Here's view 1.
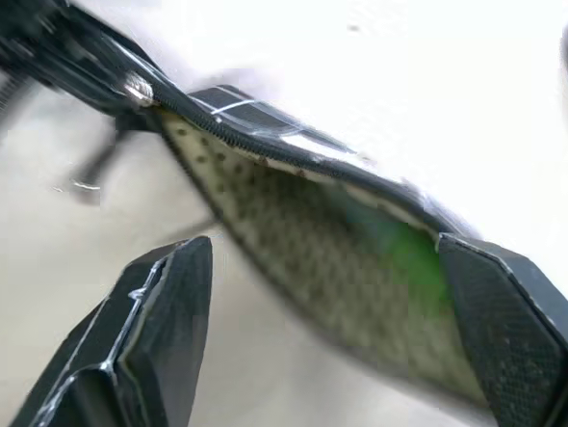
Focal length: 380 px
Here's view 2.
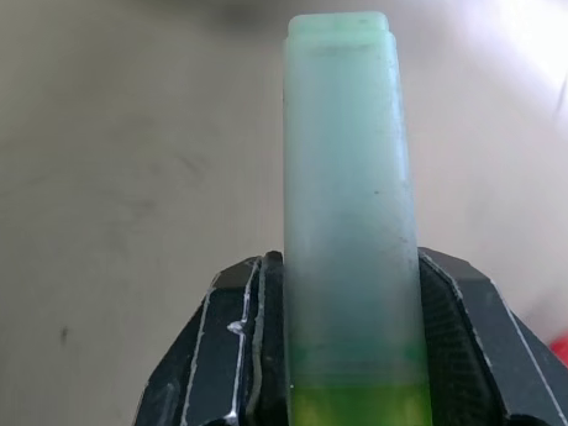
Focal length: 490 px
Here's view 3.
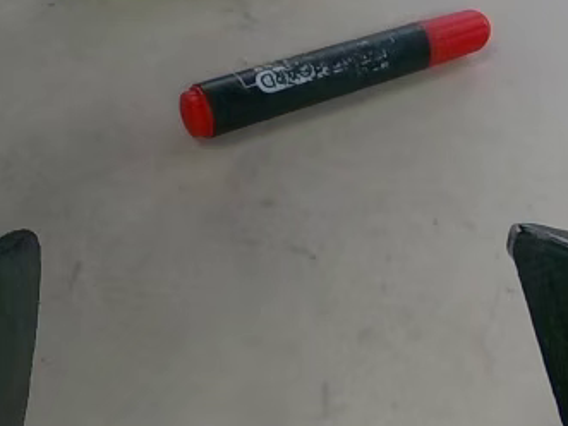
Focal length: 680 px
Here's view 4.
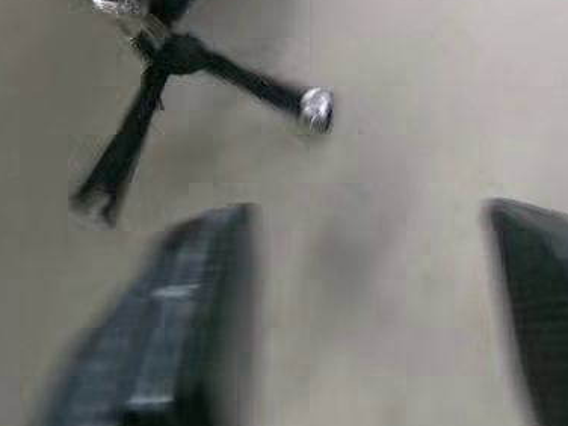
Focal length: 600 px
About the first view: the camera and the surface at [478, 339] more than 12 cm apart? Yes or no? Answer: no
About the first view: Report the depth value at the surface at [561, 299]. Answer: It's roughly 6.5 cm from the lens.
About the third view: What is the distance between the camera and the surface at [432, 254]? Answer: The camera is 19.9 cm from the surface at [432, 254].
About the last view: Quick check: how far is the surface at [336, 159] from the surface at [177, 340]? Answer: Close to 9.0 cm.
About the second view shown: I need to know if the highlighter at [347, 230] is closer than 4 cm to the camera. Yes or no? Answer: no
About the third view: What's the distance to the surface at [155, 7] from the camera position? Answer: 21.7 cm.
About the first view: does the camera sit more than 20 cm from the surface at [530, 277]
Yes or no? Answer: no
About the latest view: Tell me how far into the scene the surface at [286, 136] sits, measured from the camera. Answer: It's roughly 14.5 cm from the lens.
